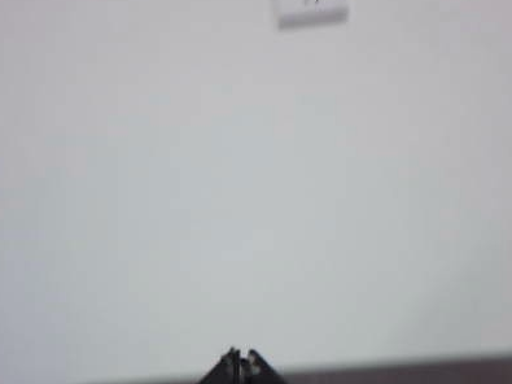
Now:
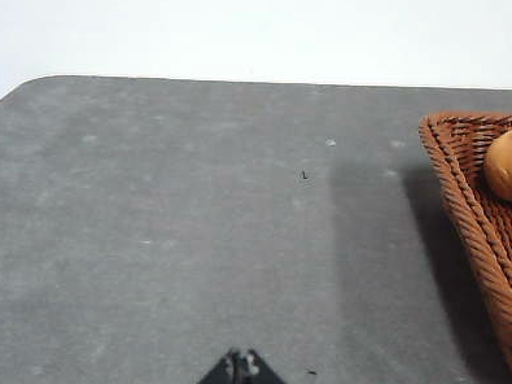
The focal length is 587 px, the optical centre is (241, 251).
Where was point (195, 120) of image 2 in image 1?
out of view
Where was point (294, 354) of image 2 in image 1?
out of view
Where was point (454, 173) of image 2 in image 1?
out of view
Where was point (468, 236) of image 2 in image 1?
out of view
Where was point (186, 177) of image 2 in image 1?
out of view
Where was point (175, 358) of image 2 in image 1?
out of view
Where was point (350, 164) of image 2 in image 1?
out of view
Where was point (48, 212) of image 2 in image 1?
out of view
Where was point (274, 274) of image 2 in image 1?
out of view
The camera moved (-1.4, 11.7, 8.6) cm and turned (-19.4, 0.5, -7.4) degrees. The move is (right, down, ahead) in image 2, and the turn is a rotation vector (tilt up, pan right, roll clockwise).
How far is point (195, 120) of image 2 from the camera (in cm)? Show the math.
In image 1: out of view, so can't triangulate
Depth by eye ≈ 63.1 cm
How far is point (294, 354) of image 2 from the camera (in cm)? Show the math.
In image 1: out of view, so can't triangulate
Depth by eye ≈ 31.8 cm
